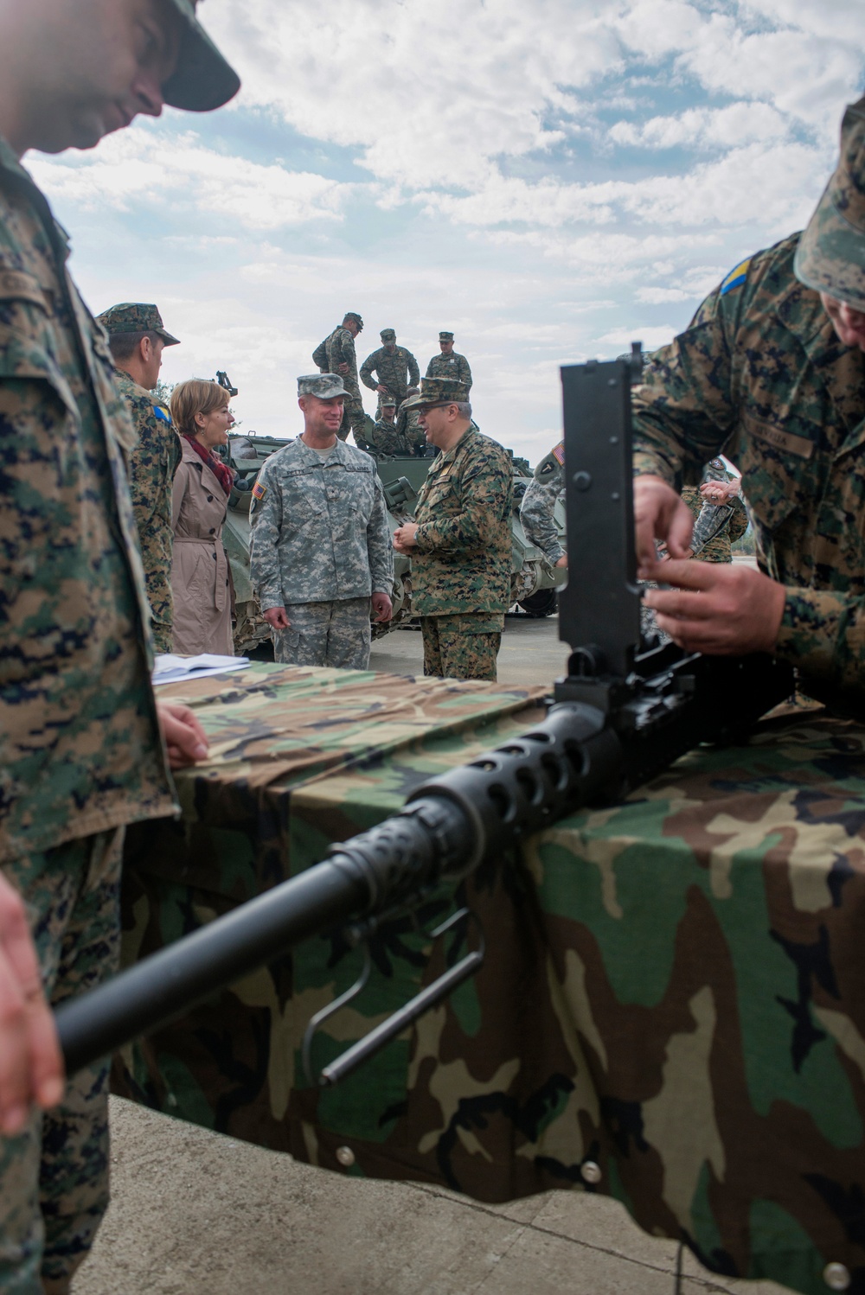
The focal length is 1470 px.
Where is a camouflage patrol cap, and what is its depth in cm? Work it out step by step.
Location: (135, 320)
Edge pixels: (98, 315), (179, 340)
Apparent span = sqrt((179 - 98)**2 + (340 - 315)**2) = 85 px
True span ~ 27.1 cm
Depth = focal length * true span / apparent span = 1470 * 27.1 / 85 = 468.7 cm
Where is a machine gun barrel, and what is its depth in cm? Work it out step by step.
Location: (359, 878)
Edge pixels: (60, 1042), (611, 735)
Apparent span = sqrt((611 - 60)**2 + (1042 - 735)**2) = 631 px
True span ~ 73.7 cm
Depth = focal length * true span / apparent span = 1470 * 73.7 / 631 = 171.7 cm
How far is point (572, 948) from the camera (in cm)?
195.5
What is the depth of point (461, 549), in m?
5.18
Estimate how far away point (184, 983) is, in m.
1.55
